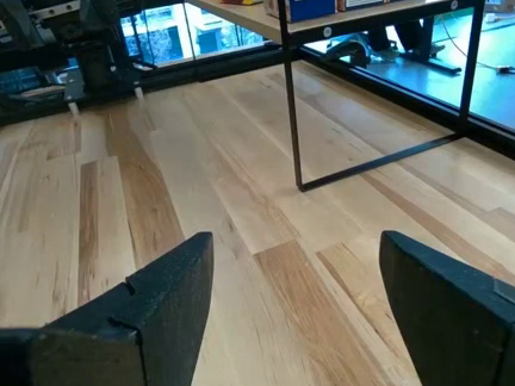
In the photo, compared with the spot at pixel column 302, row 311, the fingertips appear higher.
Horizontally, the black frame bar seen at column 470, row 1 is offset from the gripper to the right.
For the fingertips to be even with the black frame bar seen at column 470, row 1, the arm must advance 28.5cm.
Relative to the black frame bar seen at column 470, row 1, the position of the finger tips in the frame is lower.
